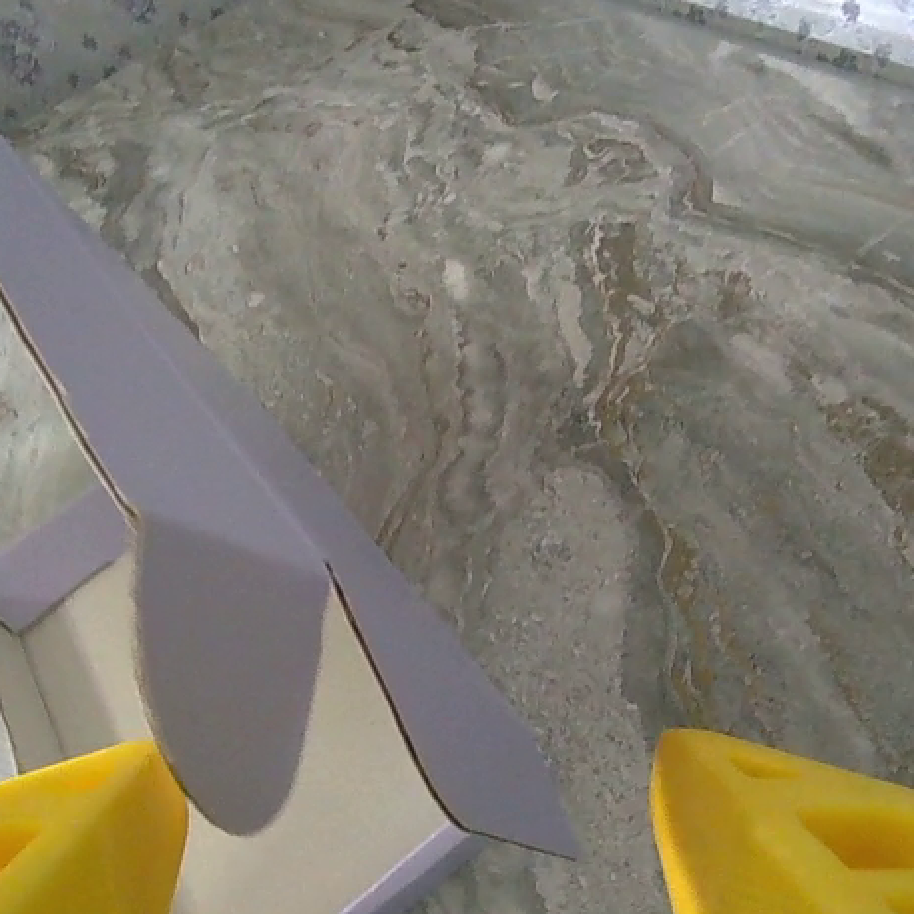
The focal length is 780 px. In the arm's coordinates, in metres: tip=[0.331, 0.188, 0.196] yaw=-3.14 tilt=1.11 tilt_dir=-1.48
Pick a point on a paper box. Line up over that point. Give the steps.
Paper box: pixel (349, 727)
Spot straight below the gripper: below the picture
Error right in the picture ~ -0.057 m
Error up in the picture ~ 0.074 m
Picture right, in the arm's axes = (cos(yaw), sin(yaw)) = (cos(-3.14), sin(-3.14)) = (-1.000, -0.002)
Picture up, in the arm's axes = (-sin(yaw), cos(yaw)) = (0.002, -1.000)
Move = error right * picture right + error up * picture up = -0.057 * (-1.000, -0.002) + 0.074 * (0.002, -1.000) = (0.057, -0.074) m
Target = tip + move = (0.331, 0.188) + (0.057, -0.074) = (0.388, 0.114) m
Length of the move = sqrt(0.057**2 + (-0.074)**2) = 0.093 m
Already lined up (within 0.02 m)? 0.093 >= 0.02, so no
